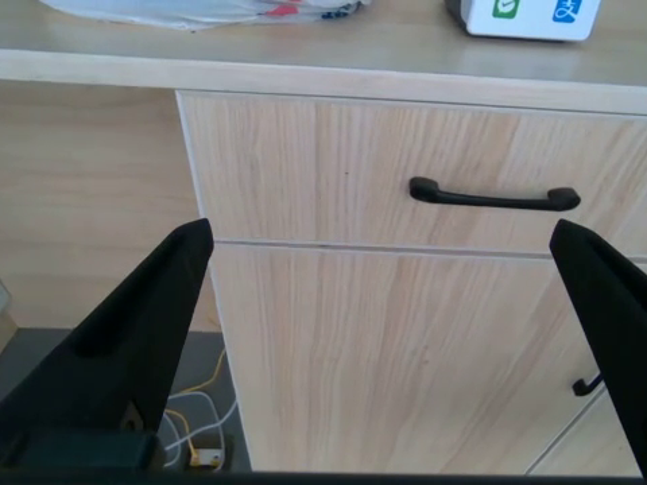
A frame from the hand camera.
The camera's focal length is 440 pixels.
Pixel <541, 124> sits 28 cm from the camera.
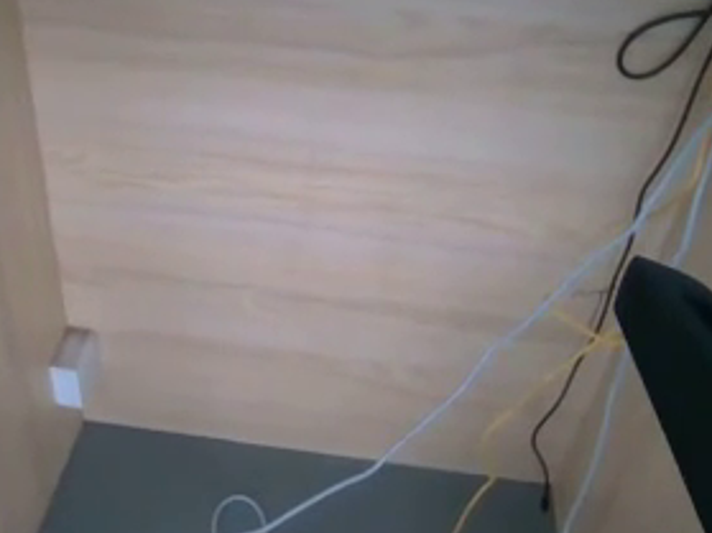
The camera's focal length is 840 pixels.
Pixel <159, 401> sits 127 cm from the camera.
